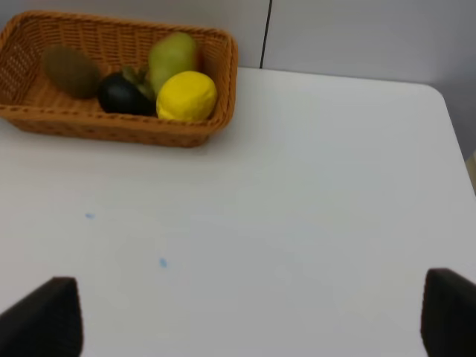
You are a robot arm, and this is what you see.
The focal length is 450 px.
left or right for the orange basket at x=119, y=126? Left.
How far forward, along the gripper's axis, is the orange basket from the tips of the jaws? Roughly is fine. Approx. 38 cm.
